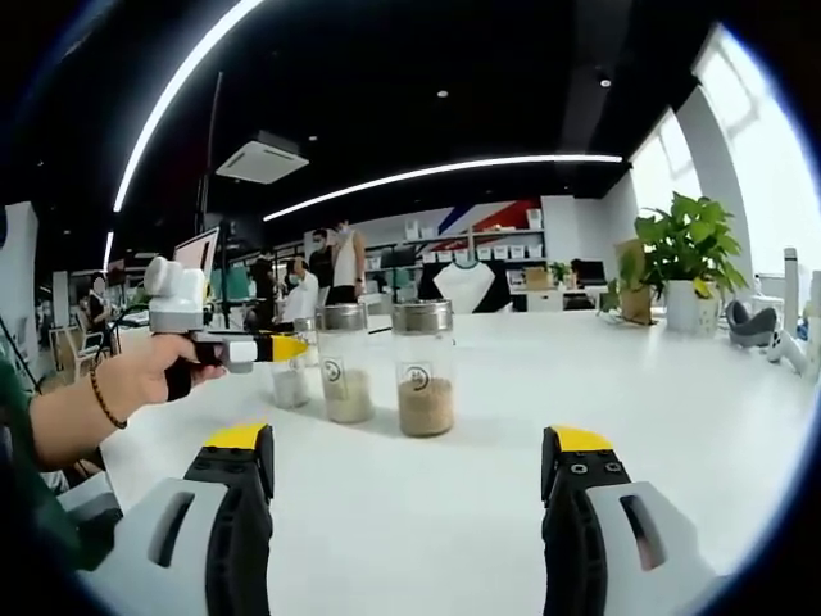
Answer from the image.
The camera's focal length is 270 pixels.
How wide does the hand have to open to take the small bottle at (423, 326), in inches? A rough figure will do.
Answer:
It's about 2 inches across.
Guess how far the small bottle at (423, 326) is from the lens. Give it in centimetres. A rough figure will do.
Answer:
Close to 22 centimetres.
